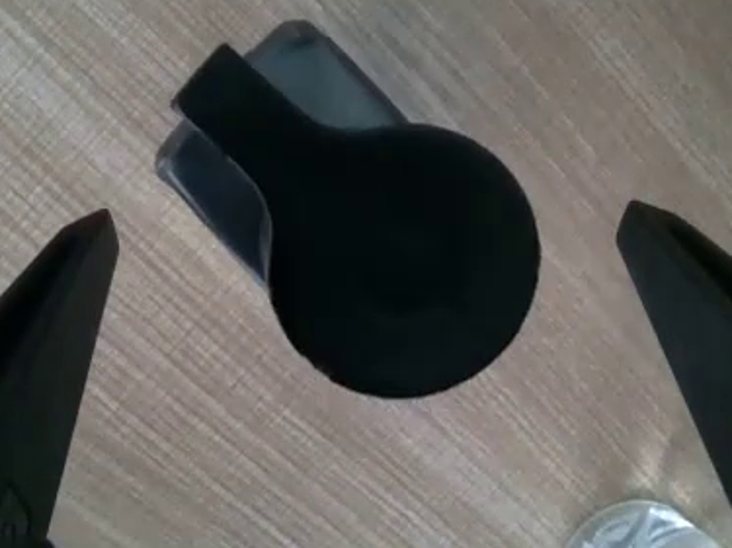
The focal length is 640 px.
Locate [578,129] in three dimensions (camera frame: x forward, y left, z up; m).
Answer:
(0.219, -0.071, 0.049)

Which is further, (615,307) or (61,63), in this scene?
(615,307)

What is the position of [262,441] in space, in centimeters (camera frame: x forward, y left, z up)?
(21.7, 3.5, -5.7)

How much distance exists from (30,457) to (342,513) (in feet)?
0.54

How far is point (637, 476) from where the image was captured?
0.826 feet

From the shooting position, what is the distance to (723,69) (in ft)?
0.74

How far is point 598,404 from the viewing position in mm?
242

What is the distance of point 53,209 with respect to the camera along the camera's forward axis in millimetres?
187

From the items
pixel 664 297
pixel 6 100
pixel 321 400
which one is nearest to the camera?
pixel 664 297

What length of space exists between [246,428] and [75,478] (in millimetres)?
59

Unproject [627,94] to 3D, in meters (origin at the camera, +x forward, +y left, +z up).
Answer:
(0.220, -0.088, 0.061)

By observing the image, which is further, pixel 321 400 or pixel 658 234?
pixel 321 400

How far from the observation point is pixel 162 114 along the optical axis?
189 millimetres

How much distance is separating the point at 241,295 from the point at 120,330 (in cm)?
4.0

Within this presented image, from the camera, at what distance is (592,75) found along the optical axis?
0.709ft

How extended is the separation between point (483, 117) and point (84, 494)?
0.18 m

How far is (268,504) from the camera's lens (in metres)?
0.22

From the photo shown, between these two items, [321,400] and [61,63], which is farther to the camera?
[321,400]

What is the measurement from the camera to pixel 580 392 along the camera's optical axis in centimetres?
23.9

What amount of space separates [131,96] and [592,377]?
0.608 feet

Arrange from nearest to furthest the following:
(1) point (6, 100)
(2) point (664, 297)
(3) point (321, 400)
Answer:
1. (2) point (664, 297)
2. (1) point (6, 100)
3. (3) point (321, 400)

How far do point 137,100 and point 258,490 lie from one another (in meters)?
0.14

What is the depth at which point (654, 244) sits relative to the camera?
11.1 centimetres
